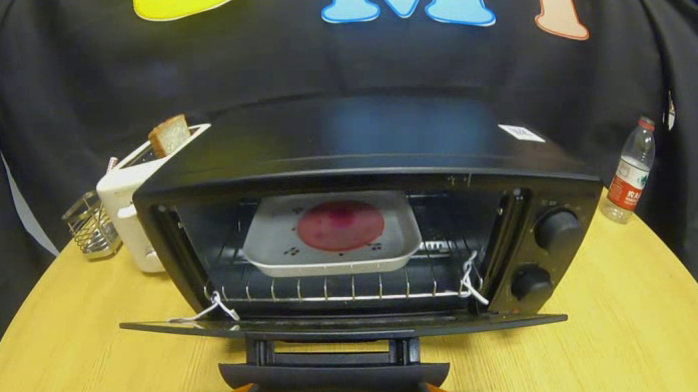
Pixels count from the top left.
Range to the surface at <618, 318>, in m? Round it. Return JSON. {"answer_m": 0.23}
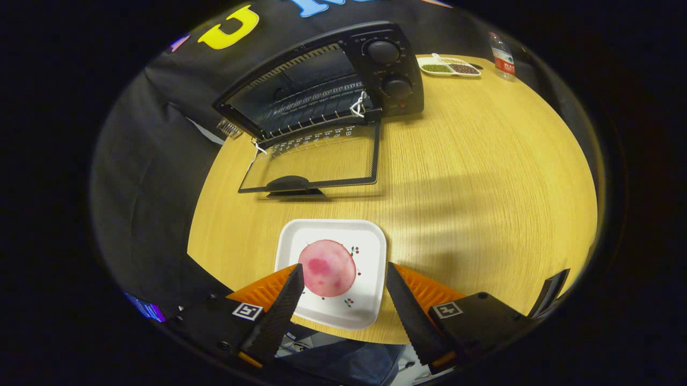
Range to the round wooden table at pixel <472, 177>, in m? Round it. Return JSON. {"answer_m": 0.16}
